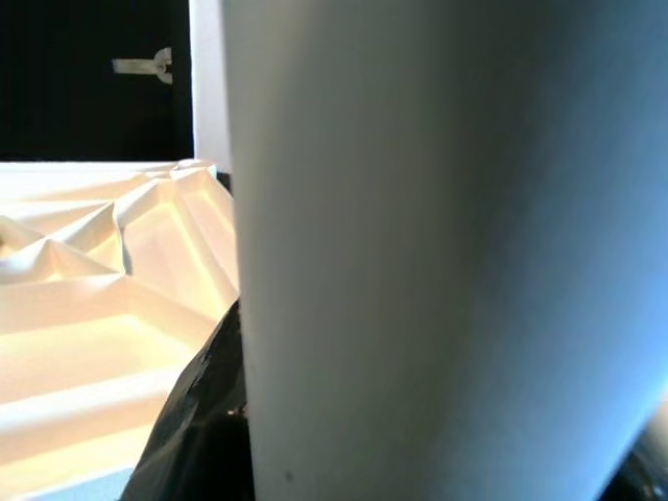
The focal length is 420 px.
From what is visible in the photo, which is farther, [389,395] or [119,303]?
[119,303]

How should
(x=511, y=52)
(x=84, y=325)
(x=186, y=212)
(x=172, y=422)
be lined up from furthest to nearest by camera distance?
(x=186, y=212)
(x=84, y=325)
(x=172, y=422)
(x=511, y=52)

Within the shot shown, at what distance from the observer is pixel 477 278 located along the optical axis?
50mm

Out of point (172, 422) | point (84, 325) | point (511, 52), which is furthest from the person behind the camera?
point (84, 325)

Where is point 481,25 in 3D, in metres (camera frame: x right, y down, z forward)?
(0.015, -0.022, 0.042)

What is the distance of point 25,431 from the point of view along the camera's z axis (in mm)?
168

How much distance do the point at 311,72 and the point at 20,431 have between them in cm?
19.5

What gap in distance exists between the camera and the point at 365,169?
0.163 feet

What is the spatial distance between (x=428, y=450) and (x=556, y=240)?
3.3cm

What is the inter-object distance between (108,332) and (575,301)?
0.25 meters

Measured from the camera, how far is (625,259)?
0.05 m

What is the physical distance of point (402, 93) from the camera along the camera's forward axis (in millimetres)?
46

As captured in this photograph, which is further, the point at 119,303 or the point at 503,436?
the point at 119,303

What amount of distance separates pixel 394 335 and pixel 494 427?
0.064 ft

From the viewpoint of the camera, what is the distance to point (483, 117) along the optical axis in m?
0.04

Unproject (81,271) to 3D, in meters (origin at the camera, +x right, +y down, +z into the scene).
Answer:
(-0.179, 0.019, 0.297)

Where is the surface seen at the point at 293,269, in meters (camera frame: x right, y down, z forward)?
(-0.005, 0.003, 0.058)

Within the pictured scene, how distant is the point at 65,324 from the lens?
0.25 meters

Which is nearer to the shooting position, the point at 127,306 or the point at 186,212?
the point at 127,306

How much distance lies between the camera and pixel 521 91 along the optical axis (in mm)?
44

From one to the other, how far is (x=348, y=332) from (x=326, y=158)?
23mm

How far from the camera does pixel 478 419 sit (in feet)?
0.18
